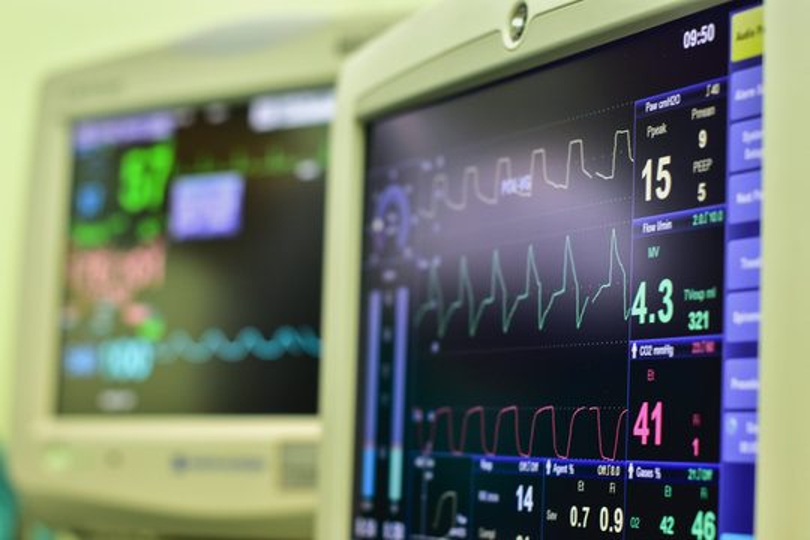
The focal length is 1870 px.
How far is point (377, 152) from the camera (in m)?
1.029
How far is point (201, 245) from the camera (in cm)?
137.9
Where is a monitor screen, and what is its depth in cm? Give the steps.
Position in the image: (195, 260)
Edge pixels: (153, 413), (240, 101)
Span in pixels = √((240 − 153)² + (413 − 101)²) = 324 px
Physical span ≈ 24.0 cm
Depth = focal length × physical span ÷ span in pixels = 1870 × 24.0 ÷ 324 = 138.5 cm
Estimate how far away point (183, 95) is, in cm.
141.4
